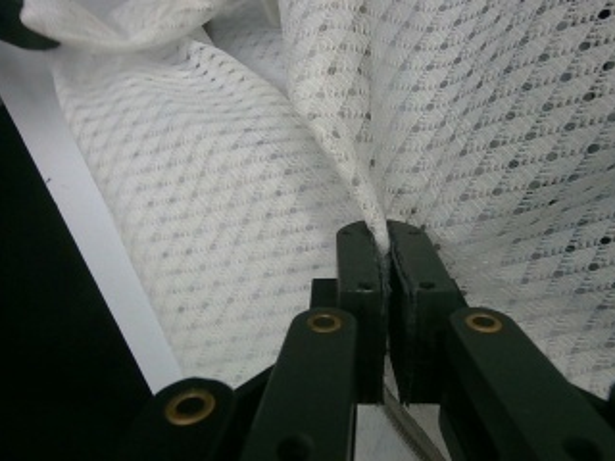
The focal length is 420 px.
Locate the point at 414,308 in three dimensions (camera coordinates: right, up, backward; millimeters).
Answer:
(20, -14, -75)

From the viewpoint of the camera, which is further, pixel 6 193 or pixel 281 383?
pixel 6 193

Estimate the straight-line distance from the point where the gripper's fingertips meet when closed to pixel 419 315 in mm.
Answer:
38

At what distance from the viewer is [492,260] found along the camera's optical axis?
99mm

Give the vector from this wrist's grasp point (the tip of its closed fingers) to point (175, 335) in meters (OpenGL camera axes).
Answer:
(-0.054, -0.022, -0.006)

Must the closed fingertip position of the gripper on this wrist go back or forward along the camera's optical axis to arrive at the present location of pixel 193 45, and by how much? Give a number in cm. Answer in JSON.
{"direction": "forward", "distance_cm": 5.2}

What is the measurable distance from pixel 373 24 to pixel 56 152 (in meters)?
0.139

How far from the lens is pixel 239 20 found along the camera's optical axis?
17.9cm

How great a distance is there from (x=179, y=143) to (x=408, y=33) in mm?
79

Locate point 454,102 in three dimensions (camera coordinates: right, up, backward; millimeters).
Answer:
(39, 33, -106)

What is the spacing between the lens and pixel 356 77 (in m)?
0.105

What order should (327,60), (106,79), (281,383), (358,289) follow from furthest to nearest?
(106,79), (327,60), (358,289), (281,383)

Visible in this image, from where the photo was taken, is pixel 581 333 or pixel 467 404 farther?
pixel 581 333

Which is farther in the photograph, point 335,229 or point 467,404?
point 335,229

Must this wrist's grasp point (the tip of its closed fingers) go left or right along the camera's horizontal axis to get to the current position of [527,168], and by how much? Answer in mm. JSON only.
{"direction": "right", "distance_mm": 44}

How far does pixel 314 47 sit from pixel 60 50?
0.123m

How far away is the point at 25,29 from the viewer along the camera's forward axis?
16.1cm

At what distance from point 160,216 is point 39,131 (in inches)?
3.58

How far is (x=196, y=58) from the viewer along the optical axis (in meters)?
0.162

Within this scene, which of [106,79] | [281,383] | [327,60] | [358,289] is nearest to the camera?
[281,383]

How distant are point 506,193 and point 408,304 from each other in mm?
59

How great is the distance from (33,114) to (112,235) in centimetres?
7.4

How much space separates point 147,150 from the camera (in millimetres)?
144

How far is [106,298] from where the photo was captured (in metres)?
0.150

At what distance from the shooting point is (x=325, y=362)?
0.200 ft

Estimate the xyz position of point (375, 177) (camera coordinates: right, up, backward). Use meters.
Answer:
(0.019, 0.014, -0.111)

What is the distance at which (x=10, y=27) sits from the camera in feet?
0.529
